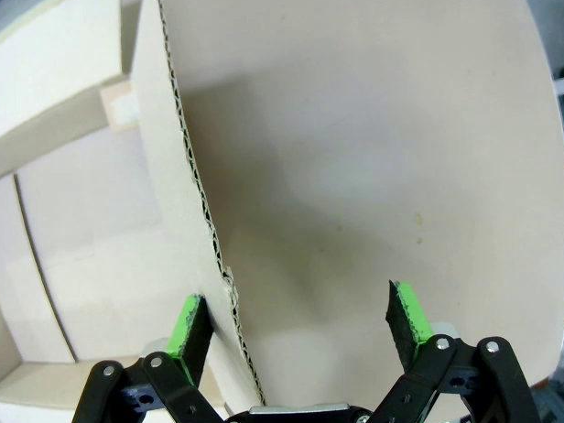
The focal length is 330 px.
measured depth of the point at (18, 211) ... 0.313 m
the point at (63, 239) z-depth ... 0.317 m
depth of the point at (529, 359) ... 0.329 m
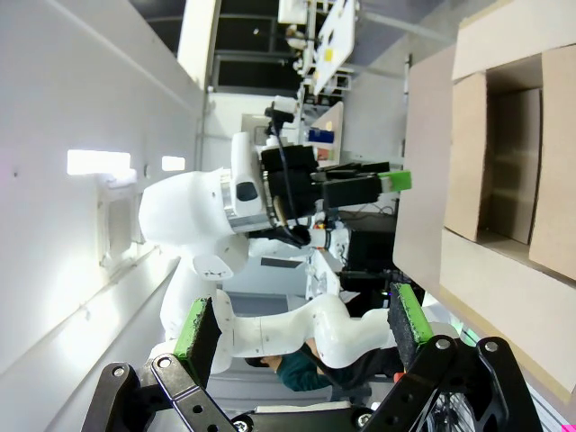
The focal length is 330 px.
measured depth of the point at (75, 37) ... 1.624 m
the point at (109, 121) z-depth ... 2.311 m
depth of the point at (395, 142) ... 2.828 m
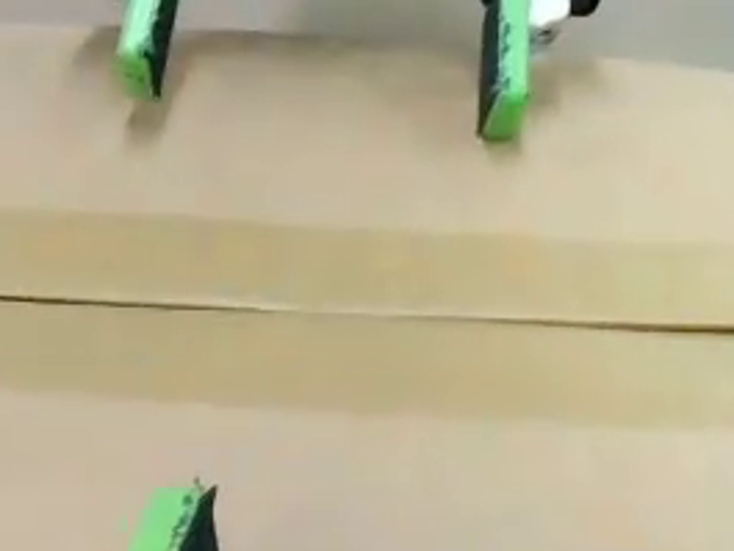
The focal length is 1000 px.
measured depth of the point at (286, 411) ... 0.181 m
the point at (333, 411) z-depth ... 0.183 m
depth of the point at (164, 4) ... 0.245 m
